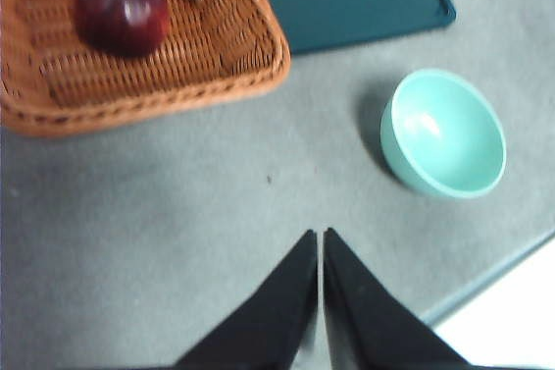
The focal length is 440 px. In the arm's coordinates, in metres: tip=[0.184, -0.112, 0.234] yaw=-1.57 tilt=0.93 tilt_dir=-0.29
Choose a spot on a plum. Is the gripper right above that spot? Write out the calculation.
Plum: pixel (123, 16)
Spot straight below the gripper: (206, 329)
Error right in the image ≈ -0.089 m
Error up in the image ≈ 0.181 m
Image right, in the arm's axes = (cos(yaw), sin(yaw)) = (cos(-1.57), sin(-1.57)) = (0.001, -1.000)
Image up, in the arm's axes = (-sin(yaw), cos(yaw)) = (1.000, 0.001)
Move = error right × image right + error up × image up = -0.089 × (0.001, -1.000) + 0.181 × (1.000, 0.001) = (0.181, 0.089) m
Target = tip + move = (0.184, -0.112) + (0.181, 0.089) = (0.365, -0.023) m
Distance to move = √(0.181² + 0.089²) = 0.202 m
Lined up (within 0.02 m)? 0.202 ≥ 0.02, so no
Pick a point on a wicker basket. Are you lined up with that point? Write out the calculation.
Wicker basket: pixel (226, 51)
Spot straight below the gripper: (206, 329)
Error right in the image ≈ -0.015 m (measured parallel to the ground, though from here the point appears right of the landing spot)
Error up in the image ≈ 0.210 m
Image right, in the arm's axes = (cos(yaw), sin(yaw)) = (cos(-1.57), sin(-1.57)) = (0.001, -1.000)
Image up, in the arm's axes = (-sin(yaw), cos(yaw)) = (1.000, 0.001)
Move = error right × image right + error up × image up = -0.015 × (0.001, -1.000) + 0.210 × (1.000, 0.001) = (0.210, 0.015) m
Target = tip + move = (0.184, -0.112) + (0.210, 0.015) = (0.394, -0.097) m
Distance to move = √(0.210² + 0.015²) = 0.211 m
Lined up (within 0.02 m)? 0.211 ≥ 0.02, so no
